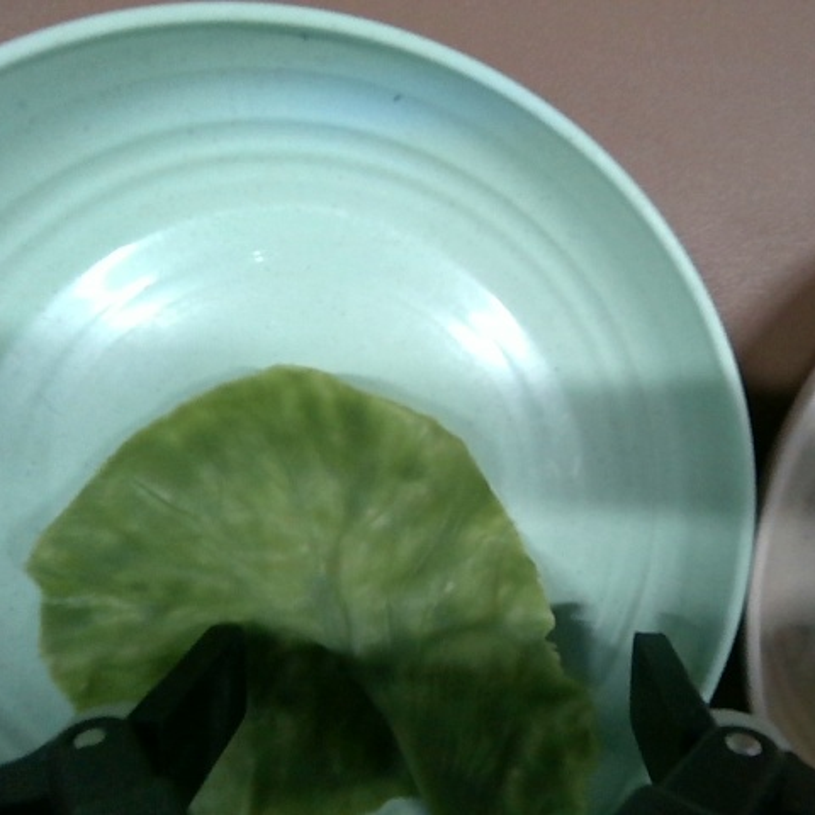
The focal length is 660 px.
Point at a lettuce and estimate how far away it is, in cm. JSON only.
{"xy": [296, 508], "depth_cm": 14.0}
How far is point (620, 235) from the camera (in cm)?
14.0
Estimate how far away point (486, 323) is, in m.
0.149
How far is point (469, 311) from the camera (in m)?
0.148
